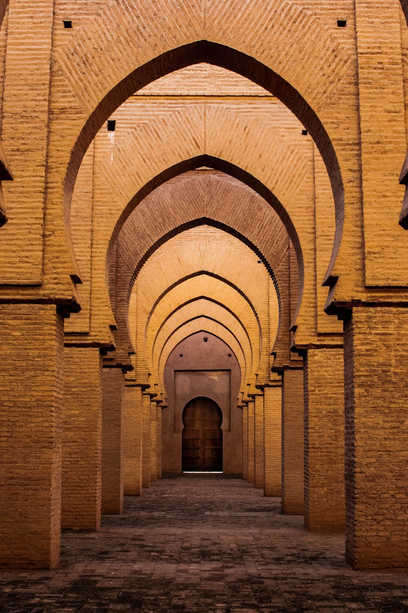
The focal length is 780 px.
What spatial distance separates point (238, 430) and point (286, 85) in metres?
24.2

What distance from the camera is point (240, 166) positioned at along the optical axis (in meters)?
12.5

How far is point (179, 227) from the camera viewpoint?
15.2m

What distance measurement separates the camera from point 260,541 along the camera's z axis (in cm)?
1023

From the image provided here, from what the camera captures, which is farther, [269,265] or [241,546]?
[269,265]

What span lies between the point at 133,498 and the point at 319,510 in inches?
294

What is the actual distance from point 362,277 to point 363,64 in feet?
8.08

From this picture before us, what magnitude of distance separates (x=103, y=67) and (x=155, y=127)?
12.3 ft

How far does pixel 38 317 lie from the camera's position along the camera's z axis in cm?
810

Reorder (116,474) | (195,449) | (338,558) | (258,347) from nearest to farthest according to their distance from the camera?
(338,558)
(116,474)
(258,347)
(195,449)

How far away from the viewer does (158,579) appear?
7422 mm

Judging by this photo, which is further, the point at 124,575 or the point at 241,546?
the point at 241,546

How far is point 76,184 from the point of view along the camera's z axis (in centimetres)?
1205

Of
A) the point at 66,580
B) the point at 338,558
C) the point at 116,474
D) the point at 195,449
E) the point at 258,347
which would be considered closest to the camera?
the point at 66,580

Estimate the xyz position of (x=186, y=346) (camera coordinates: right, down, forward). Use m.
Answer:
(-0.74, 1.67, 32.88)

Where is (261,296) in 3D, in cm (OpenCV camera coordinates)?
(141, -24, 1925)

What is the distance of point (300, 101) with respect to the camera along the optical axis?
906 cm

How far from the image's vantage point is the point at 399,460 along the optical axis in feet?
26.6

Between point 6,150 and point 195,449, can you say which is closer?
point 6,150

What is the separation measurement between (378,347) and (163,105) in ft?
20.6

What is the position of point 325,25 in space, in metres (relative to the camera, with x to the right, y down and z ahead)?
(1.39, -3.20, 8.95)

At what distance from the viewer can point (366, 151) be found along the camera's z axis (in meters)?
8.62

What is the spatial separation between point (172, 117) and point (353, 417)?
21.4 ft
